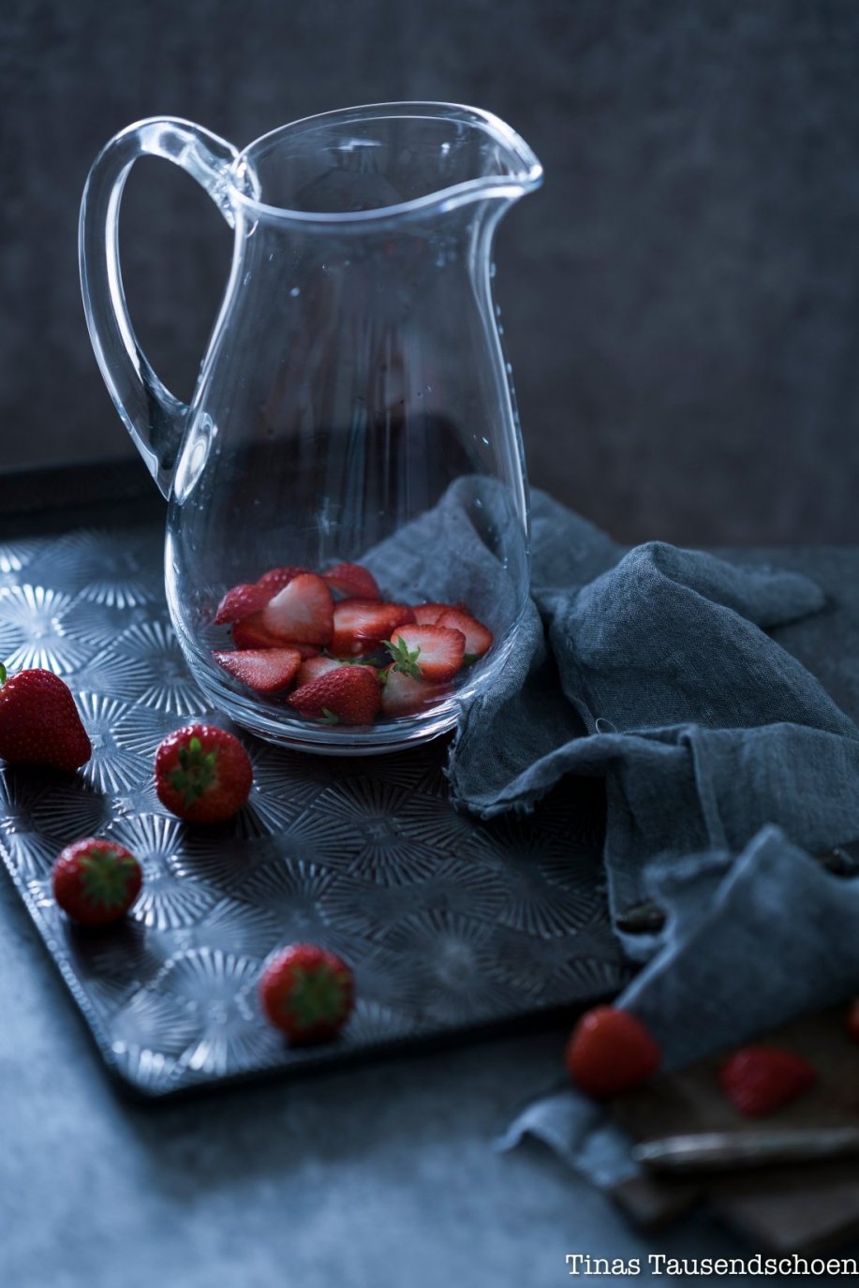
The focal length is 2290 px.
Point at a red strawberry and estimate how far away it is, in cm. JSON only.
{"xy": [202, 773], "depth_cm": 80.7}
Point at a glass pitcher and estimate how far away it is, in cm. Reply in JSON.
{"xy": [333, 392], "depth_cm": 81.6}
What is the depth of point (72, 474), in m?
1.06
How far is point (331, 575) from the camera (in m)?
0.88
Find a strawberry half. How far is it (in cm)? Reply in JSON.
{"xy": [765, 1079], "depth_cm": 69.5}
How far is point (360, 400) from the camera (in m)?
0.82
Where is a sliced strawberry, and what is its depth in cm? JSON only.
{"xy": [340, 696], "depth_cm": 84.0}
